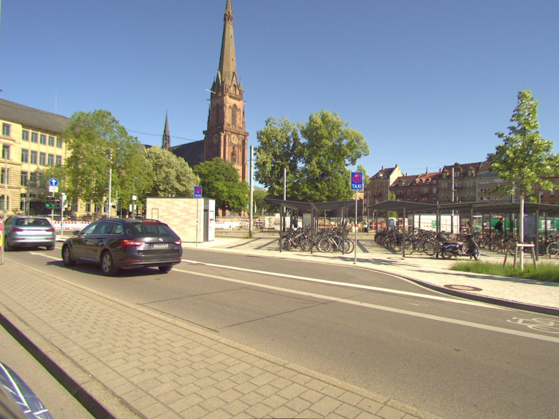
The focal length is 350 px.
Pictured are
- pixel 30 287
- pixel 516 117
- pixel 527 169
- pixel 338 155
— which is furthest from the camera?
pixel 338 155

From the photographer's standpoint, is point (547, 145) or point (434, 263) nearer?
point (547, 145)

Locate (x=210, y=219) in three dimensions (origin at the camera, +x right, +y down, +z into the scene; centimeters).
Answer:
(-473, 67, 2430)

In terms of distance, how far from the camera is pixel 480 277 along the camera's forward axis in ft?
32.4

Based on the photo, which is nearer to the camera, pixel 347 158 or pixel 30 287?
pixel 30 287

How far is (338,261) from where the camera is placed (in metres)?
13.6

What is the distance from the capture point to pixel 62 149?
256 feet

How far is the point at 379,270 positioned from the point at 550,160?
259 inches

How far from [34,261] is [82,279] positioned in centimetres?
555

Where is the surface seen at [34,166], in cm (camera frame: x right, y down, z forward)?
(-4980, -846, 7238)

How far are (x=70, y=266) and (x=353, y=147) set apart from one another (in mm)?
53466

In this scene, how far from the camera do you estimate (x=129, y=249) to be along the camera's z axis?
8.46m

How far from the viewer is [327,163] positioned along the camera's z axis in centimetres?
5858

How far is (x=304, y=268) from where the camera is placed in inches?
444

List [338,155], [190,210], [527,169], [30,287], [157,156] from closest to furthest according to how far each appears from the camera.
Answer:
1. [30,287]
2. [527,169]
3. [190,210]
4. [338,155]
5. [157,156]

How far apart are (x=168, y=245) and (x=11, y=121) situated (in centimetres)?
7686

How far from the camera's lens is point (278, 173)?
61.5 m

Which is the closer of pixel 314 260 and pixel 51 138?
pixel 314 260

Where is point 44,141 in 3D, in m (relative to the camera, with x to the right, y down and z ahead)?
(-49.22, -13.76, 74.46)

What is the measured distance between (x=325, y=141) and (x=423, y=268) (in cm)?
4670

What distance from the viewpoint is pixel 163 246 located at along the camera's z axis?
8.99 metres

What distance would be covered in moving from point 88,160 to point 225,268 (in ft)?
192

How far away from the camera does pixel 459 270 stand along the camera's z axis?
38.8ft
